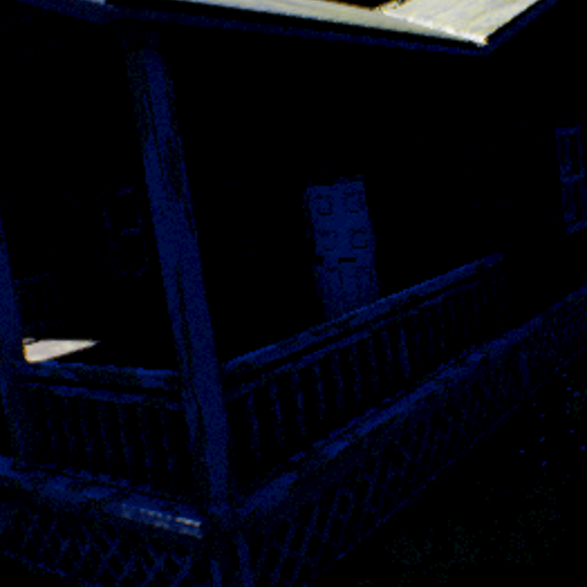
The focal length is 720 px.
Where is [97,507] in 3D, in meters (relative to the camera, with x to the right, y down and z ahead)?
(-1.46, 1.64, 6.11)

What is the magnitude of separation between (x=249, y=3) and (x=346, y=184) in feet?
15.7

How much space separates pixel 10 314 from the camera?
270 inches

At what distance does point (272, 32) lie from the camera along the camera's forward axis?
4.91 m

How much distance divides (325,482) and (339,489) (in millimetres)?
203

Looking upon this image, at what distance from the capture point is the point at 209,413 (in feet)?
17.1

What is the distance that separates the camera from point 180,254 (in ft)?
16.4

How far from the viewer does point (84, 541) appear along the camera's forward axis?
7906mm

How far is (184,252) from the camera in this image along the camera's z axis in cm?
504

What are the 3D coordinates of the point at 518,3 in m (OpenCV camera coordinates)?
(2.84, -3.64, 8.35)

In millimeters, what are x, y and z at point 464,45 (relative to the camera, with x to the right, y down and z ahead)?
(1757, -2513, 6858)

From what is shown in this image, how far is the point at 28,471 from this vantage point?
6973 mm

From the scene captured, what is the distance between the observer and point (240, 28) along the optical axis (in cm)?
469

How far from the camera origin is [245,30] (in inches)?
186
